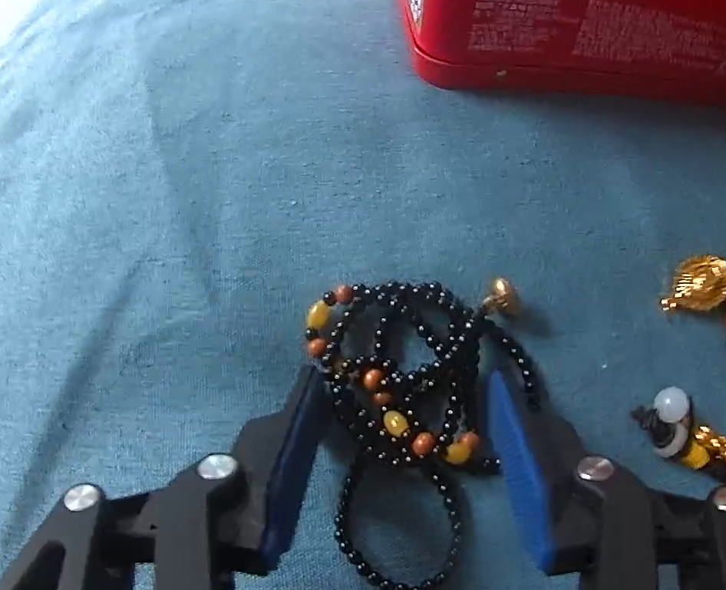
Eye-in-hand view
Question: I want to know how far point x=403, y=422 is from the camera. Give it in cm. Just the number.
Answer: 11.6

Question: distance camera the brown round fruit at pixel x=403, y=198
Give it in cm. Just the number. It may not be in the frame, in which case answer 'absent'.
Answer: absent

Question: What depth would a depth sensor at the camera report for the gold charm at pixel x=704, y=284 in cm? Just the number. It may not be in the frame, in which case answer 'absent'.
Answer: 12.8

